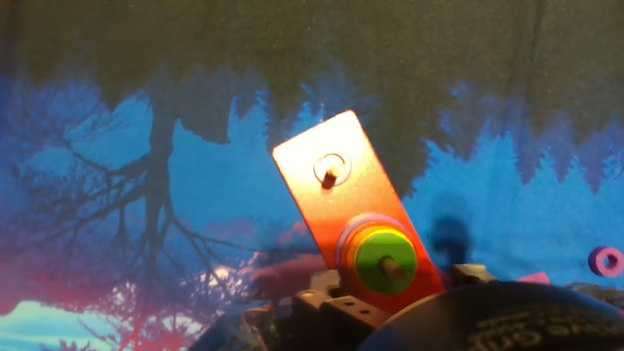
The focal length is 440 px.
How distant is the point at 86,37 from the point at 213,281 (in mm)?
177

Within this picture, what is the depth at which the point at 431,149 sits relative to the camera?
29.4 cm

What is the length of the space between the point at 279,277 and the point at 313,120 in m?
0.105

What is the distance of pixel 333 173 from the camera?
0.271 m

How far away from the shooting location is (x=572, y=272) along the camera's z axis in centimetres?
29.5

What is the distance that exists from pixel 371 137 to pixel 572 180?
138 mm

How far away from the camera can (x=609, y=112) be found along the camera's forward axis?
300mm

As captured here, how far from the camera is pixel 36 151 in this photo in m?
0.282

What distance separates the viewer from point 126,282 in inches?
11.11

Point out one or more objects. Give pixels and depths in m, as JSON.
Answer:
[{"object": "green Hanoi block", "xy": [386, 261], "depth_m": 0.241}]

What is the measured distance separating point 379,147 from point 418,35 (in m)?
0.079

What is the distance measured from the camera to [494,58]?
296 millimetres

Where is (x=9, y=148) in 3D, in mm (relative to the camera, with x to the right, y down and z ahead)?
(-197, -19, 282)

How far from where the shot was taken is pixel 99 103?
0.285m

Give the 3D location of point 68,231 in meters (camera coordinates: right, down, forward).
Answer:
(-0.159, 0.034, 0.282)
